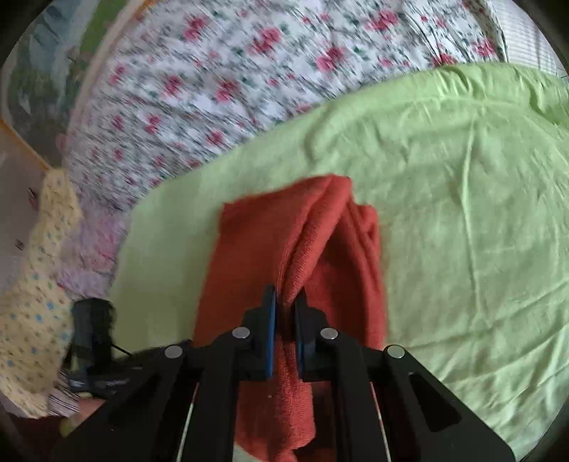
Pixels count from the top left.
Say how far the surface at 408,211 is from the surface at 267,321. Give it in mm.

191

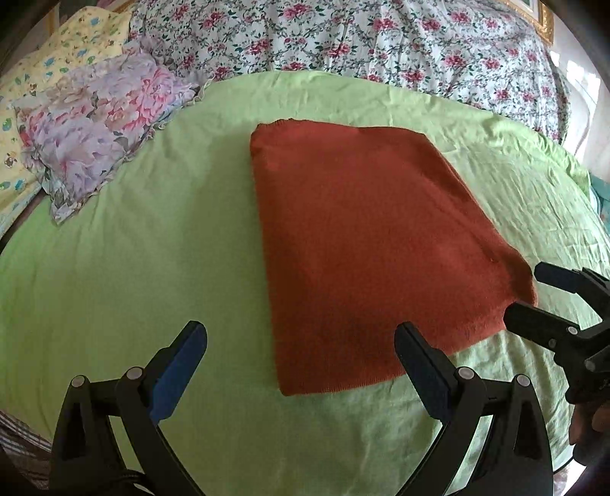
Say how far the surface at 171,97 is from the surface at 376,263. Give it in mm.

501

